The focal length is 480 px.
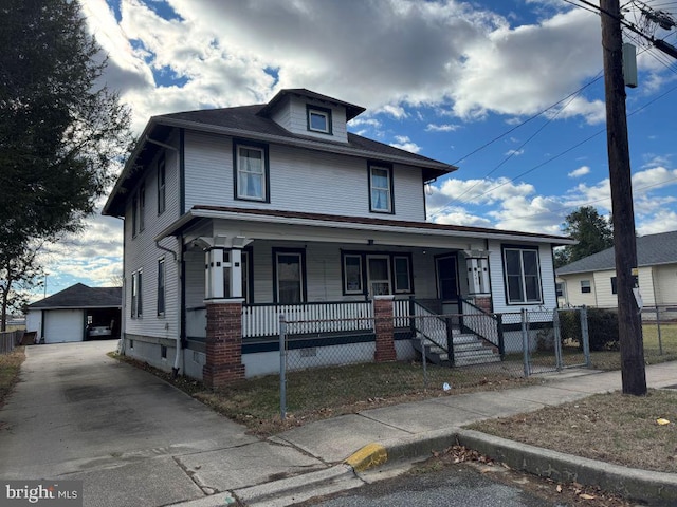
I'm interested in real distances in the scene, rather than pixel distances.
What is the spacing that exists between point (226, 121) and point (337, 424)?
9661 millimetres

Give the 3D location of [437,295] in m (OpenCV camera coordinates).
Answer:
(3.23, 1.36, 15.58)

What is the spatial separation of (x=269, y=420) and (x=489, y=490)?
11.2 ft

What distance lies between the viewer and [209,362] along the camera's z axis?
993cm

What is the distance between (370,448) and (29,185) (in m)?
7.79

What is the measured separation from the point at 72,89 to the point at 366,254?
8668 millimetres

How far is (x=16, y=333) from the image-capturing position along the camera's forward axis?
3356 cm

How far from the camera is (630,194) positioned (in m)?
7.59

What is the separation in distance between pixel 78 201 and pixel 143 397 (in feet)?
13.6

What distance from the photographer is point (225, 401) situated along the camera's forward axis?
8.45 m

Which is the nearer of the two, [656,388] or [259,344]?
[656,388]

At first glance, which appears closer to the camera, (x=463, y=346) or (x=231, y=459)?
(x=231, y=459)

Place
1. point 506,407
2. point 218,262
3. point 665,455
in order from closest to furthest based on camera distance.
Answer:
point 665,455 → point 506,407 → point 218,262

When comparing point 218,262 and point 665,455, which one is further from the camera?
point 218,262

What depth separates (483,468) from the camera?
5020mm

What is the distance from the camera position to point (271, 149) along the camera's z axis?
44.8 ft

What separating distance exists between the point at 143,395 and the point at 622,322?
9.12 metres

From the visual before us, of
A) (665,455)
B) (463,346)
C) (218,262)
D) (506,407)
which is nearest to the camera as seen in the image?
(665,455)

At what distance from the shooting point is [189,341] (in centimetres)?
1188

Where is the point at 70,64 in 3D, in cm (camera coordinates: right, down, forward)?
(-562, -396, 1001)

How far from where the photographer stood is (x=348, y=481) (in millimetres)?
4742

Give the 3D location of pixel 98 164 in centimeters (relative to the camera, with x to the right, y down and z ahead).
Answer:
(-554, -207, 1104)

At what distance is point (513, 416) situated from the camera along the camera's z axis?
6473 millimetres
